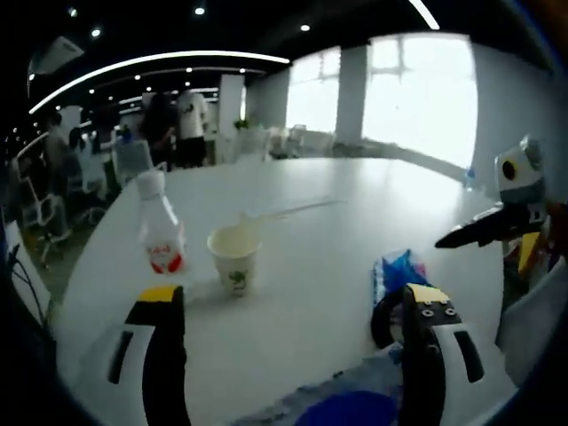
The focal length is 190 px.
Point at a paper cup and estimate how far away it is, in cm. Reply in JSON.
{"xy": [233, 246], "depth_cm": 24.1}
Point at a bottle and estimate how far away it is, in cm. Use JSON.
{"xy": [161, 231], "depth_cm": 15.9}
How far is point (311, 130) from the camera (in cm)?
266.1
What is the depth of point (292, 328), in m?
0.194
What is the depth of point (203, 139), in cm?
219.1
